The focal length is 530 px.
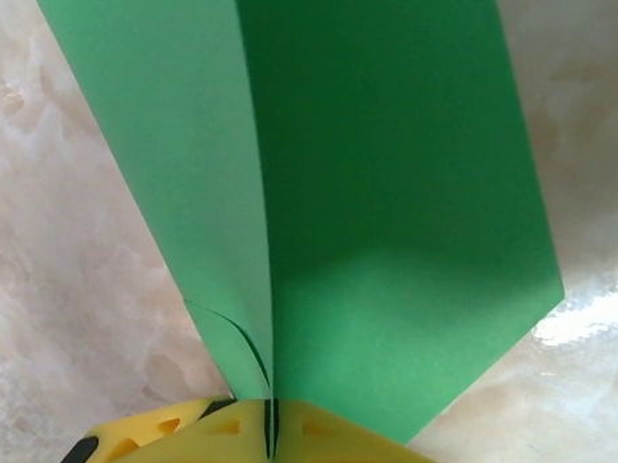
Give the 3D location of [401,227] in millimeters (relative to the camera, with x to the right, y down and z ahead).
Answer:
(16, -1, 92)

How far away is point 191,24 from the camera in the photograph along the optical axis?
9.1cm

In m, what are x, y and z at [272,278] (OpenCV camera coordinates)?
(-0.008, 0.010, 0.113)

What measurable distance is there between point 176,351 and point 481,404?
98mm

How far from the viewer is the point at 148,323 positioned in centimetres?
17.0

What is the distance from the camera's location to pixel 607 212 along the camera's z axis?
7.9cm

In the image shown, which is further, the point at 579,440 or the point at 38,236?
the point at 38,236

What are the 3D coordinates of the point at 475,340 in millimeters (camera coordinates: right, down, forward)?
(31, 20, 100)

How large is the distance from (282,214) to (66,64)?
7.0 centimetres

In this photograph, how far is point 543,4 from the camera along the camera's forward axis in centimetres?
7.0

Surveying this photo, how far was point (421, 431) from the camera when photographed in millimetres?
126

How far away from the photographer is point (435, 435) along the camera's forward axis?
0.409 ft

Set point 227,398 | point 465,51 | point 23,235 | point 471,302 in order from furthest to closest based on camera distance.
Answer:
point 23,235 > point 227,398 > point 471,302 > point 465,51

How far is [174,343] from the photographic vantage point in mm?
168

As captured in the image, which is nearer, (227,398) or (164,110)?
(164,110)

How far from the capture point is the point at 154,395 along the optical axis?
198 millimetres

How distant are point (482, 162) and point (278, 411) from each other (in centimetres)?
5.0

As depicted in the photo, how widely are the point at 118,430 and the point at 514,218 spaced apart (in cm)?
12.2

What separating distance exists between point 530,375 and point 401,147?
0.05 meters

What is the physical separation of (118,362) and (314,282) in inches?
4.98

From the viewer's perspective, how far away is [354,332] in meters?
0.11

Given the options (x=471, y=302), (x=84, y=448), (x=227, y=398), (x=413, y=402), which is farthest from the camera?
(x=227, y=398)

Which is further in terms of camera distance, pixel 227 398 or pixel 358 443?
pixel 227 398
